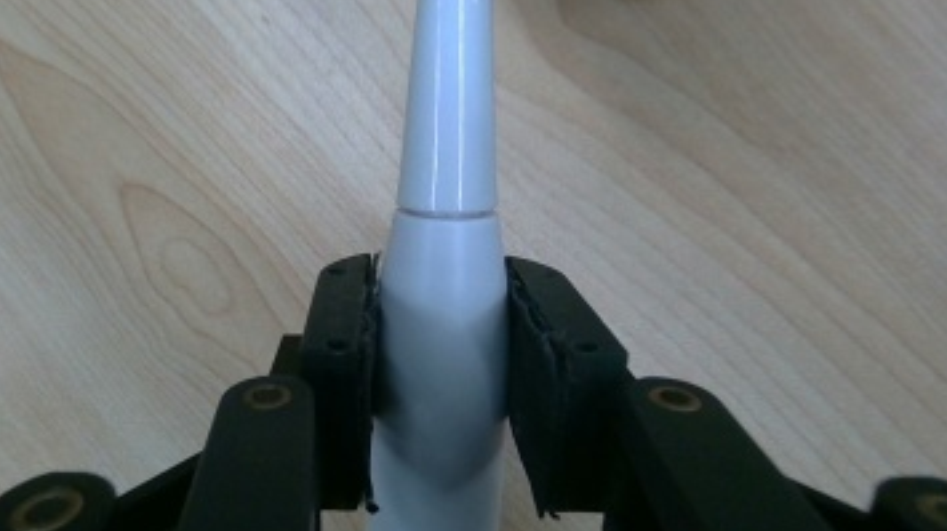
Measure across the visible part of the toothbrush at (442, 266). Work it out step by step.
Real span ≈ 1.8 cm
Opposite edges: (386, 264), (503, 270)
Apparent span = √((503 − 386)² + (270 − 264)²) = 117 px
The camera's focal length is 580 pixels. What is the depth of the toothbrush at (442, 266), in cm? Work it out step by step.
Depth = focal length × real span ÷ apparent span = 580 × 1.8 ÷ 117 = 8.9 cm
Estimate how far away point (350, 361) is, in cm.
7.4
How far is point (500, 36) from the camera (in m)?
0.156
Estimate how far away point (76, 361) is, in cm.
15.5
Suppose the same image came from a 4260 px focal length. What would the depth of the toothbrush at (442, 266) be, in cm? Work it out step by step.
Depth = focal length × real span ÷ apparent span = 4260 × 1.8 ÷ 117 = 65.5 cm
